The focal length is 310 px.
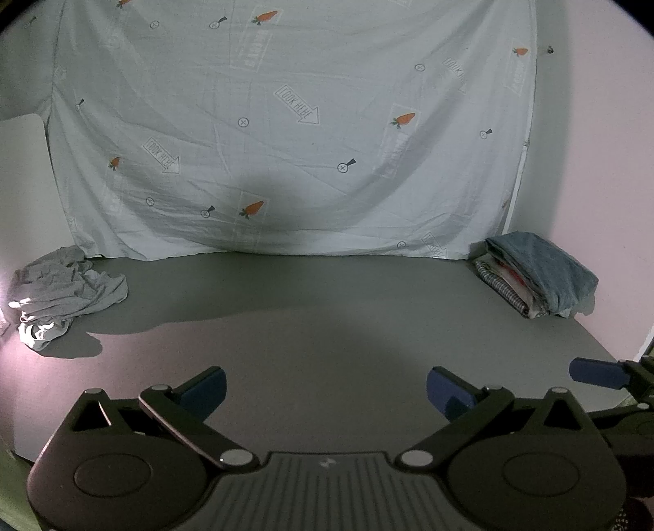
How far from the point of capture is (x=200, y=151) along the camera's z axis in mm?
741

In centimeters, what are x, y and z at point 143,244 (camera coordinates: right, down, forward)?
(-56.1, -14.8, 81.3)

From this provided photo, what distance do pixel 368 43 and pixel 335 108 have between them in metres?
0.229

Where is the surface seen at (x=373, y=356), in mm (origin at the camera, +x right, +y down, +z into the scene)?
(92, 125, 593)

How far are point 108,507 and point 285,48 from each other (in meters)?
0.928

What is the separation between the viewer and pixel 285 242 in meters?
0.901

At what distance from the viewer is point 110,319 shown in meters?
0.604

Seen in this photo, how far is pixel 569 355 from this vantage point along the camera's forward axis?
1.981 ft

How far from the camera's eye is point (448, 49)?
0.652m

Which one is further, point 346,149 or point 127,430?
point 346,149

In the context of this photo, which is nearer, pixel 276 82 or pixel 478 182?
pixel 276 82

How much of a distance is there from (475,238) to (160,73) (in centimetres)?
115.3

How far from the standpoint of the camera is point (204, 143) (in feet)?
2.399

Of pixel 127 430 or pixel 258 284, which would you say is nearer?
pixel 127 430

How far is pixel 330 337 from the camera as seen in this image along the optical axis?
2.074 feet

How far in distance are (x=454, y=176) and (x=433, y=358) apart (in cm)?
60.3

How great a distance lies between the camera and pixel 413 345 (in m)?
0.627

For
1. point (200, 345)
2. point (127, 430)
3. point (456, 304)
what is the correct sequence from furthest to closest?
point (456, 304) > point (200, 345) > point (127, 430)

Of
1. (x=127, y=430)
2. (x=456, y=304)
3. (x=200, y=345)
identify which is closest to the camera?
(x=127, y=430)

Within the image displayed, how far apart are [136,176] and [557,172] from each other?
1.354 meters

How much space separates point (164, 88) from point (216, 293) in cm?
61.5

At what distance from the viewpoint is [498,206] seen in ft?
3.118

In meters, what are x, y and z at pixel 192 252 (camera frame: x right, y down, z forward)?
(-0.410, -0.124, 0.868)
